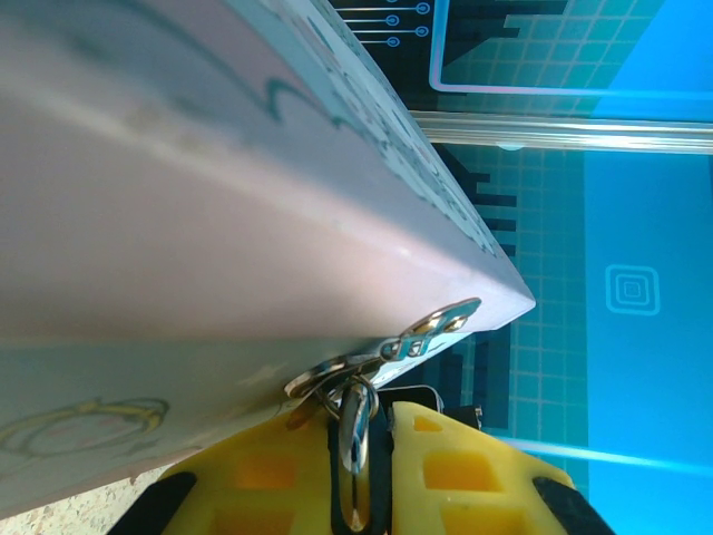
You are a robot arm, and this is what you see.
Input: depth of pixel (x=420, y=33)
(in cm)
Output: The scene depth at pixel (x=420, y=33) is 59.1 centimeters.
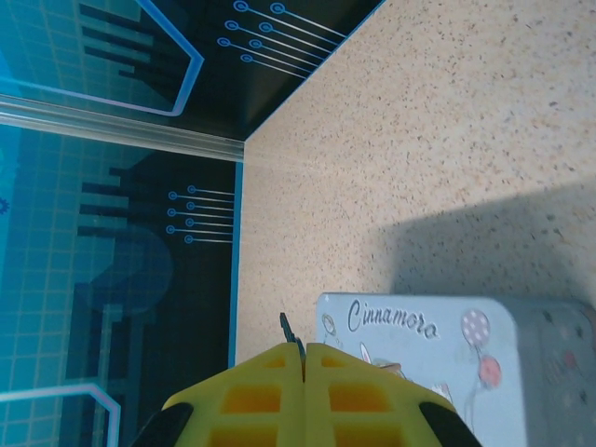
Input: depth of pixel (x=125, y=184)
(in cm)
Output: The scene depth at pixel (x=125, y=184) is 73.6 centimeters.
